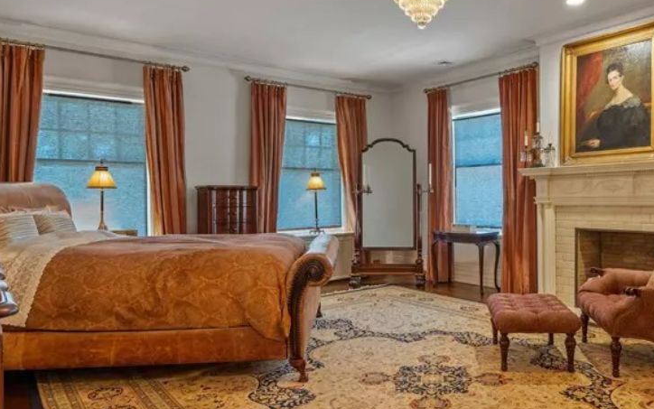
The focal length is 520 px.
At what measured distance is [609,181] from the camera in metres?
4.45

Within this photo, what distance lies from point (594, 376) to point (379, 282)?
3.93 metres

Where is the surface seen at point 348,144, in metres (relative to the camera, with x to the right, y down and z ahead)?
(0.33, -0.82, 7.21)

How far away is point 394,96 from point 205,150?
291 centimetres

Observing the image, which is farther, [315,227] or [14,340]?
[315,227]

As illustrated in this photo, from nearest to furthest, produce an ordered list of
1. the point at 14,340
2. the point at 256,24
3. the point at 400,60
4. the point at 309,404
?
the point at 309,404, the point at 14,340, the point at 256,24, the point at 400,60

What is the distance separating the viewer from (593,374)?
2960 mm

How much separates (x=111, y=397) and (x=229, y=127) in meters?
3.95

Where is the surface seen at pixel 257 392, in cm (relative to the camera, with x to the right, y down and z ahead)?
(-38, 108, 303)

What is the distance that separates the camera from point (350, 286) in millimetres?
6412

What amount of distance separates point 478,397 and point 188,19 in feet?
13.7

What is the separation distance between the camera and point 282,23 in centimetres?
505

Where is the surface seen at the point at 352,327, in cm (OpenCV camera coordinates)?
(23, 105, 438)

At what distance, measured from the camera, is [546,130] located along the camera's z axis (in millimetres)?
5147

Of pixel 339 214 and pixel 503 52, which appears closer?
pixel 503 52

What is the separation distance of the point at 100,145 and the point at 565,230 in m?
4.90

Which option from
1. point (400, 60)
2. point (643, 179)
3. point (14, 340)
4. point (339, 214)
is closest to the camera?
point (14, 340)

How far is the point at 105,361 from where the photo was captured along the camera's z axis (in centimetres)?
328

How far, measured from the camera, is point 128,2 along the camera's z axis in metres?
4.67

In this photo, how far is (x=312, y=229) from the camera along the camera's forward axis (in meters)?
7.13

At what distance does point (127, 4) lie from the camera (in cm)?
473

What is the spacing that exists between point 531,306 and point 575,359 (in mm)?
491

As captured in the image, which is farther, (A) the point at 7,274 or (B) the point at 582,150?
(B) the point at 582,150
